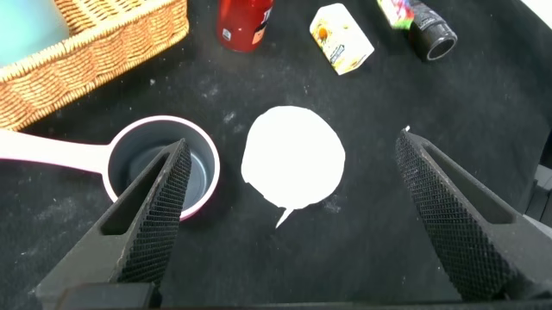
> Quick check: width of the disc in centimeters? A rough figure will do.
10 cm
